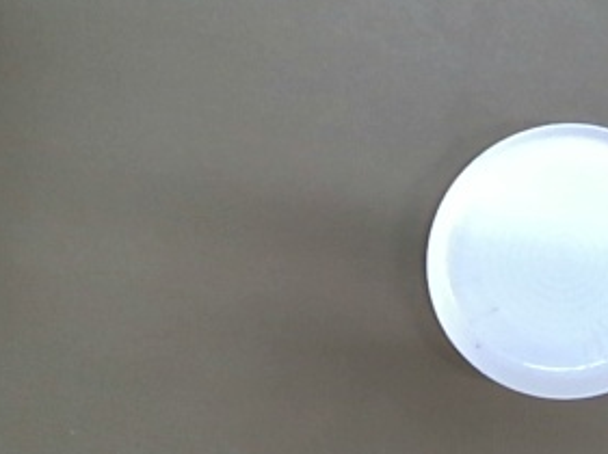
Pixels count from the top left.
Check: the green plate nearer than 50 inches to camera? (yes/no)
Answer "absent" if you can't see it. absent
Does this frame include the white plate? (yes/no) Yes.
